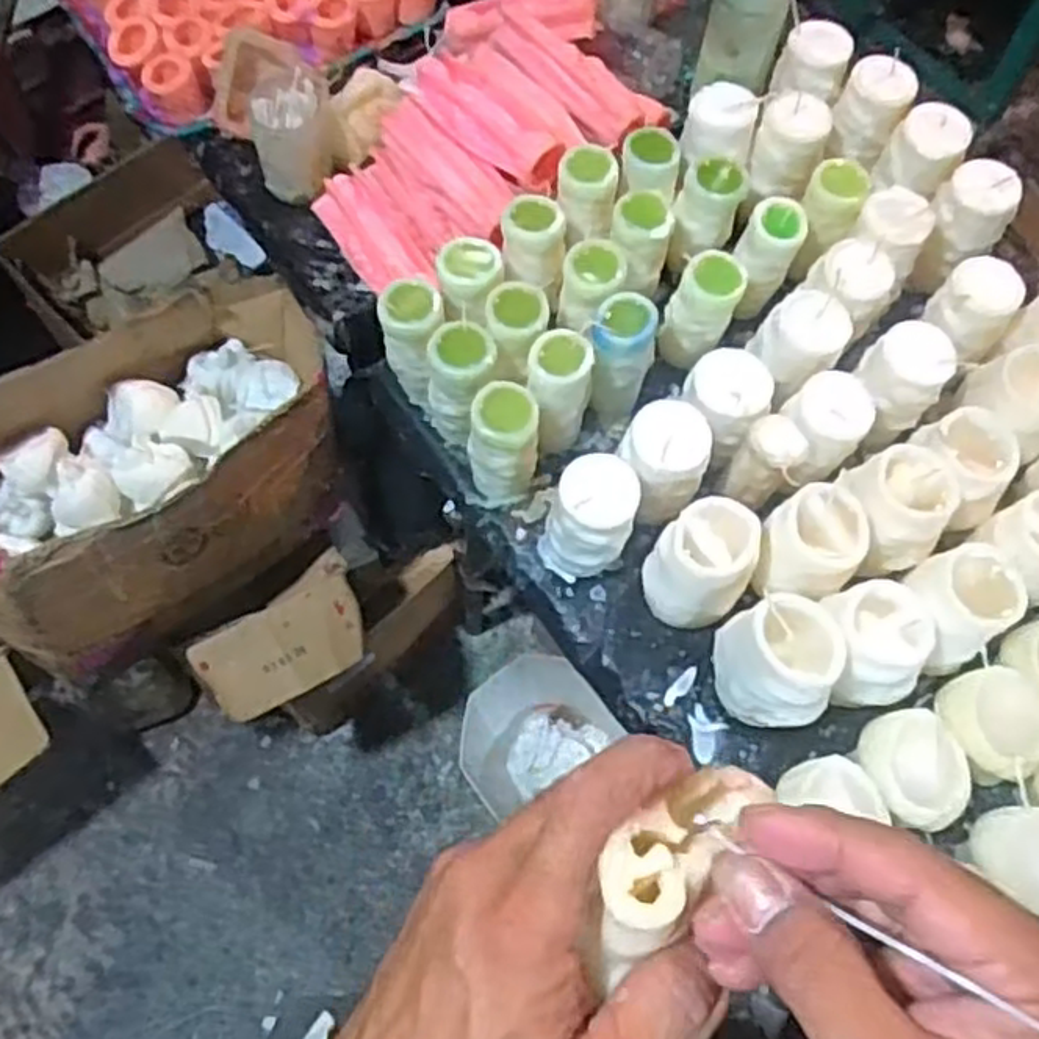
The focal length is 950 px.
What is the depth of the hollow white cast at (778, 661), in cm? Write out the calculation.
Endpoints: (711, 658), (846, 658)
Actual size ≈ 9.5 cm
Apparent size = 846 - 711 = 135 px
Distance from the camera = focal length · actual size / apparent size = 950 · 9.5 / 135 = 66.9 cm
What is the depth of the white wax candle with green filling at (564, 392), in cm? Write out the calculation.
Endpoints: (565, 329), (548, 455)
Actual size ≈ 10.3 cm
Apparent size = √((565 - 548)² + (455 - 329)²) = 127 px
Distance from the camera = focal length · actual size / apparent size = 950 · 10.3 / 127 = 77.0 cm
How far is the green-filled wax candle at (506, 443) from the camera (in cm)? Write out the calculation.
Endpoints: (502, 380), (502, 506)
Actual size ≈ 9.9 cm
Apparent size = 506 - 380 = 126 px
Distance from the camera = focal length · actual size / apparent size = 950 · 9.9 / 126 = 74.6 cm
